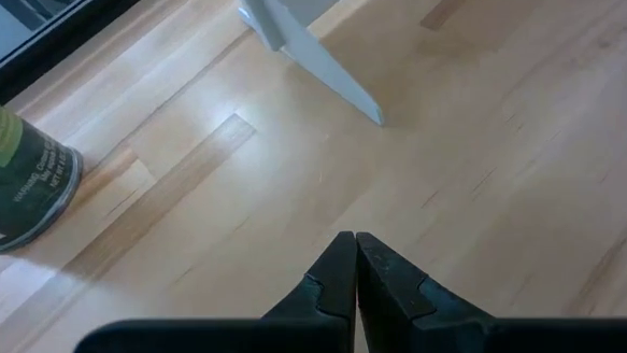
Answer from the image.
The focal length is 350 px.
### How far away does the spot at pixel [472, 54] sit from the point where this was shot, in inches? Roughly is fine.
roughly 6 inches

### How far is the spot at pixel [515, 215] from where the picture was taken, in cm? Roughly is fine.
roughly 12 centimeters

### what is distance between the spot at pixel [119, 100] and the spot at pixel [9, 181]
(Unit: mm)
roughly 81 millimeters

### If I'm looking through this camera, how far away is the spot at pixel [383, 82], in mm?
roughly 166 millimeters

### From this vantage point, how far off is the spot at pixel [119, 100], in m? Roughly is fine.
roughly 0.23 meters

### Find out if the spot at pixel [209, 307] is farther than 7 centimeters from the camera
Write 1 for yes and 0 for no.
1

